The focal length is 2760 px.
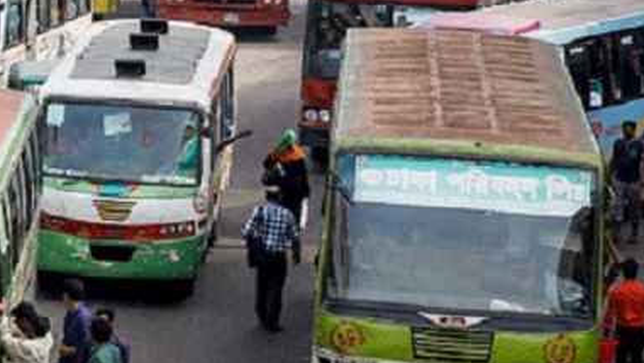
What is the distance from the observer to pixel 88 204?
26.6 m

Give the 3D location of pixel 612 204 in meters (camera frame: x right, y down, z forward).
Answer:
(3.18, 0.25, 30.23)

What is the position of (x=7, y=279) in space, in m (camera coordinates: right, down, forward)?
(-2.40, 0.74, 21.08)

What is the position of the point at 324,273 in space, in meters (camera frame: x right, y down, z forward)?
(0.02, 0.69, 20.54)

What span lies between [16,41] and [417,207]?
16389mm

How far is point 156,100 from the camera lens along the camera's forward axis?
2702 centimetres

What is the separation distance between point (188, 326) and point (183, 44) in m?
4.77

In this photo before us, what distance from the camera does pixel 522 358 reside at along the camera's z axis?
793 inches

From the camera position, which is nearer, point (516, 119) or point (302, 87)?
point (516, 119)

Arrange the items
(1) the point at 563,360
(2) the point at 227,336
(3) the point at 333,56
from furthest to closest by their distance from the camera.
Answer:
(3) the point at 333,56
(2) the point at 227,336
(1) the point at 563,360

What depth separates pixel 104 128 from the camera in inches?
1064

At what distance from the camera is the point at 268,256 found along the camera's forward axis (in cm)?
2539

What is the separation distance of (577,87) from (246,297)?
15.8 feet

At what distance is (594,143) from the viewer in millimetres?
21594

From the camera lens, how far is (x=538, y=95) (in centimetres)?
2347

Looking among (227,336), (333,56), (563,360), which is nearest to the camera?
(563,360)

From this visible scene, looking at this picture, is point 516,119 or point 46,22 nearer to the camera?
point 516,119

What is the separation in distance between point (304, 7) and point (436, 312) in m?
34.4

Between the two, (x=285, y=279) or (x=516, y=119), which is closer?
(x=516, y=119)

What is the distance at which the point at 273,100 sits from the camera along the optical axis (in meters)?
41.0

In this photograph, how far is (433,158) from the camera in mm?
20860

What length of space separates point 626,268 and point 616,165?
7.85m

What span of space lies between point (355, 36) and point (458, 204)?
20.6 ft
